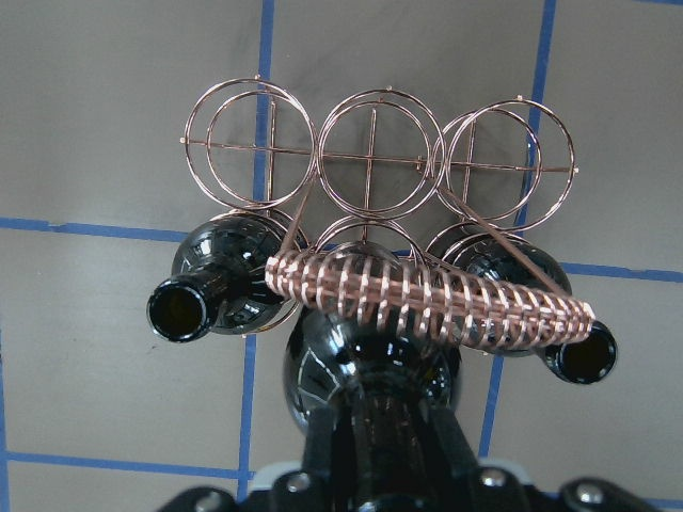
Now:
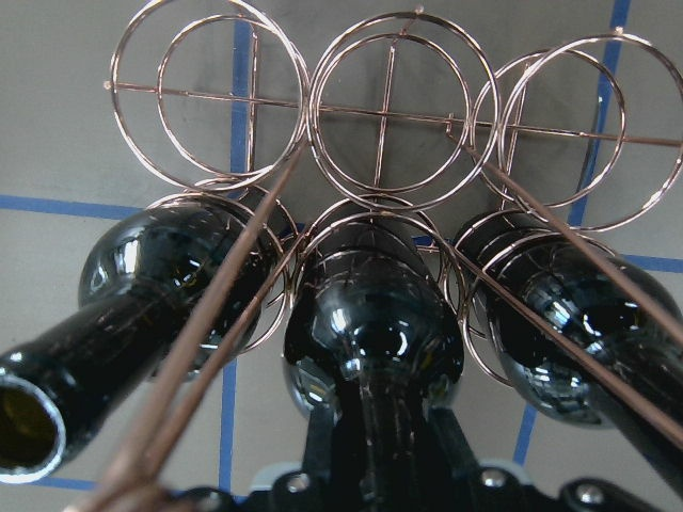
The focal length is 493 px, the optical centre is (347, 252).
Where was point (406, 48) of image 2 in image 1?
[384, 110]
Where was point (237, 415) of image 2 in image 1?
[255, 400]
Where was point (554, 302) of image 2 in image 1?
[485, 272]
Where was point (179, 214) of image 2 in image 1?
[233, 222]
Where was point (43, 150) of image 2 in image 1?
[109, 188]
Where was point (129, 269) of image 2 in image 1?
[207, 254]
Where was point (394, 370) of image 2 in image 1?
moved
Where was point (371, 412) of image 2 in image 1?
moved
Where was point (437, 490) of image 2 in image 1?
on the gripper
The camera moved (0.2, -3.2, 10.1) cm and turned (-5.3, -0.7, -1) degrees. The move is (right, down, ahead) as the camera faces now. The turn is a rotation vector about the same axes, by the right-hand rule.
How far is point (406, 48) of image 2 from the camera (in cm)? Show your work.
Same point in image 1: (384, 110)
Lens distortion: small
With the camera's turn undone = (384, 110) rotated by (5.3, 0.7, 1) degrees = (394, 60)
Shift in x = 394 - 406 = -12 px
Pixels from centre = 394 - 347 = 47 px
Depth = (focal length × move right - pixels from centre × move ahead) / shift = (493 × 0.2 - 47 × 10.1) / (-12) = (98.6 - 474.7) / (-12) = -376.1 / (-12) = 31.3 cm
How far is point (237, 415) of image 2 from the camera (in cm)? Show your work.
Same point in image 1: (255, 400)
Lens distortion: small
With the camera's turn undone = (255, 400) rotated by (5.3, 0.7, 1) degrees = (261, 350)
Shift in y = 350 - 415 = -65 px
Pixels from centre = 350 - 252 = 98 px
Depth = (focal length × move down - pixels from centre × move ahead) / shift = (493 × (-3.2) - 98 × 10.1) / (-65) = (-1577.6 - 989.8) / (-65) = -2567.4 / (-65) = 39.5 cm
